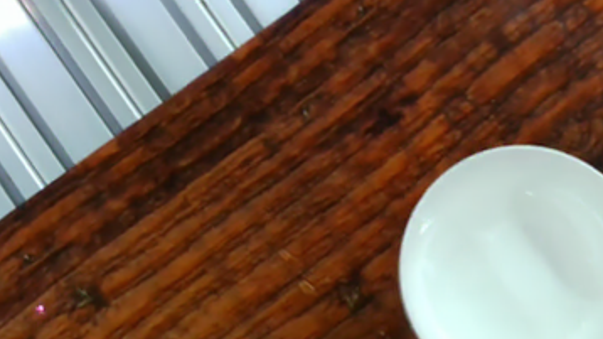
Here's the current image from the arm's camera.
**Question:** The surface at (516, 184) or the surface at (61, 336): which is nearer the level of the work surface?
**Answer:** surface at (61, 336)

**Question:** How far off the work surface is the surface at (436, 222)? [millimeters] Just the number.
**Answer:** 42

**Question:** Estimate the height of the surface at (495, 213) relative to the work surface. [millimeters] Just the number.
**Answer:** 21

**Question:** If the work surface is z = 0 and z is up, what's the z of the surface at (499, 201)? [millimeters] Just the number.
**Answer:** 28

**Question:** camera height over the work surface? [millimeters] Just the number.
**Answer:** 526

